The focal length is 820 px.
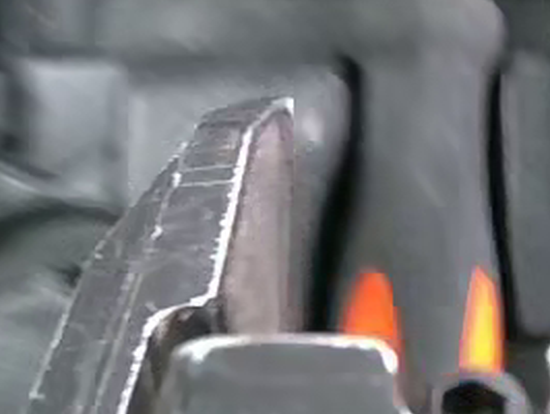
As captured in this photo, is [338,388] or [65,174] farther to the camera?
[65,174]

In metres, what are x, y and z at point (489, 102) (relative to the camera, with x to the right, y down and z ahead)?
(0.035, -0.017, 0.131)

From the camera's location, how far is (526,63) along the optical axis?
0.13 meters

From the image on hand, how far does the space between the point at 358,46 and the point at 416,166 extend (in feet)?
0.07

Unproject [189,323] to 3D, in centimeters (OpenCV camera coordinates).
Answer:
(-0.6, 0.9, 6.5)

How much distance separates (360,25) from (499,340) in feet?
0.18

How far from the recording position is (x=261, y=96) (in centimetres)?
13.1

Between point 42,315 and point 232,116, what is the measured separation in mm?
49

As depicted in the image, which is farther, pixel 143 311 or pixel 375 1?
pixel 375 1

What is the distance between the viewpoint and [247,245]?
0.07 metres

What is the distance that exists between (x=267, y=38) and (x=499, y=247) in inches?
2.01

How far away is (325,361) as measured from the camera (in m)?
0.06

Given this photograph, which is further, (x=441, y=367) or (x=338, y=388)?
(x=441, y=367)

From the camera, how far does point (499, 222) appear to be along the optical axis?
0.13 meters

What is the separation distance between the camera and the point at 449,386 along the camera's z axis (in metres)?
0.06

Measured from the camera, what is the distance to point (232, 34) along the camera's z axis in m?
0.14

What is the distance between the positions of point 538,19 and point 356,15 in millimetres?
32

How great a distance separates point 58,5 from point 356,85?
0.06 m

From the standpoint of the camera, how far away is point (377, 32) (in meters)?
0.13

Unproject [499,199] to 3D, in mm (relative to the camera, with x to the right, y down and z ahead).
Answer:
(37, -1, 131)

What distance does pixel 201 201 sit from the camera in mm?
76
